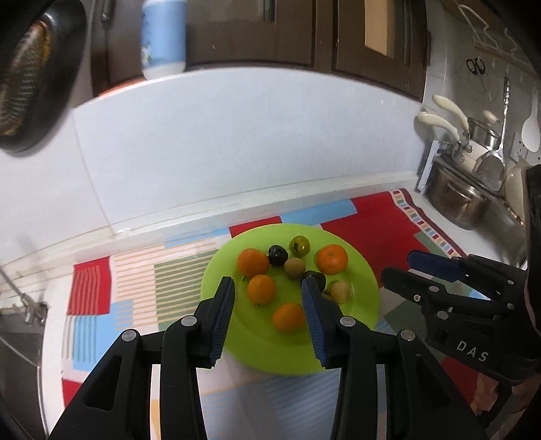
Between the surface at (124,200) and the surface at (186,387), the object deeper in the scene is the surface at (124,200).
The nearer to the camera, of the surface at (122,133) and the surface at (401,278), is the surface at (401,278).
The surface at (260,246) sits 293 mm from the camera.
The actual distance between the surface at (186,387) and the surface at (122,133) is close to 270 mm.
From where the picture was taken, the surface at (185,326) is about 74 mm away.
The image puts the surface at (430,302) at a depth of 85 mm.
The vector from the surface at (430,302) to the surface at (185,326) has a length of 126 mm.
